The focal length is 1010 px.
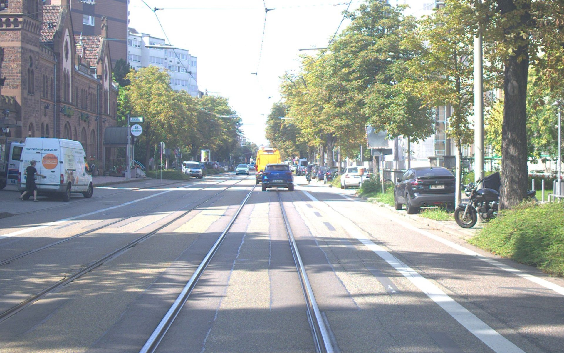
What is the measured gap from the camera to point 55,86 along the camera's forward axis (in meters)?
65.7

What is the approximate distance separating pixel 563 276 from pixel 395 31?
122ft

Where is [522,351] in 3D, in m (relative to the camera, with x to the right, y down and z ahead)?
(1.96, 1.43, 8.14)

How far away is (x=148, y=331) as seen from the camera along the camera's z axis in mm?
8952

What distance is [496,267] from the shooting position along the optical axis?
15.3 meters

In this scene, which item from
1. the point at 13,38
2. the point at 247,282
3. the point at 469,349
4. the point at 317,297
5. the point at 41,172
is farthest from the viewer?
the point at 13,38

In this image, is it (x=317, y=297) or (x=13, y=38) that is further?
(x=13, y=38)

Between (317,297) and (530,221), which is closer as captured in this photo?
(317,297)

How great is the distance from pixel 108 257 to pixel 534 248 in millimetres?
7051

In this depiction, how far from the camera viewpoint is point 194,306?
1056 centimetres

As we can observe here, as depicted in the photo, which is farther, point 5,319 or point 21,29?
point 21,29

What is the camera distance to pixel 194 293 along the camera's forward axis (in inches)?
468

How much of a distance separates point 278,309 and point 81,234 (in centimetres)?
1078

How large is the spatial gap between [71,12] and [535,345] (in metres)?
64.7

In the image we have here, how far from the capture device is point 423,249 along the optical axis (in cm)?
1793

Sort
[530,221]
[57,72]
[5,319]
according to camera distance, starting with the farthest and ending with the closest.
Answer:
[57,72]
[530,221]
[5,319]

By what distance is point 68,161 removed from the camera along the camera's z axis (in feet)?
135

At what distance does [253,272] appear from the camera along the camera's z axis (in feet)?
45.0

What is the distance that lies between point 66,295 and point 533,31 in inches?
488

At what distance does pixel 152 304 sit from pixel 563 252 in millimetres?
7943

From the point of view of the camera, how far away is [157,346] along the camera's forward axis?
8.31 metres

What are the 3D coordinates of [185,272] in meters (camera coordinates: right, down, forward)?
(-1.29, 1.34, 13.66)

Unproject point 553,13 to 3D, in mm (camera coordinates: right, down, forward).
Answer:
(5493, -3170, 20207)
